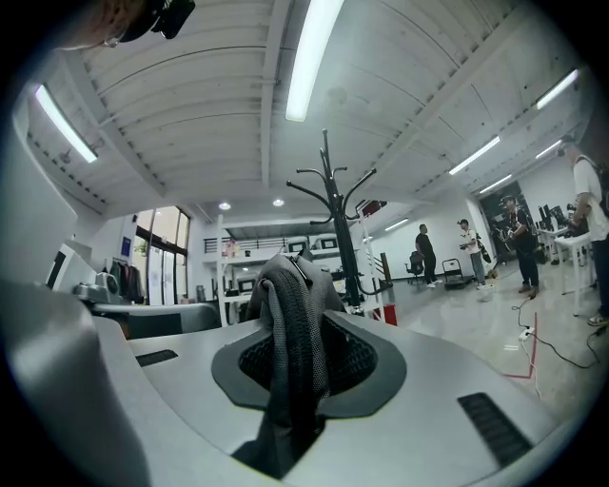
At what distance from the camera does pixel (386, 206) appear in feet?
14.3ft
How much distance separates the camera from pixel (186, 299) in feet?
14.8ft
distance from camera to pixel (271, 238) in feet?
7.4ft
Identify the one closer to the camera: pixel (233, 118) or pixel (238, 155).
pixel (233, 118)
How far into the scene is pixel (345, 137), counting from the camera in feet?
5.5ft
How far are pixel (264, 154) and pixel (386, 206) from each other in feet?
13.6ft
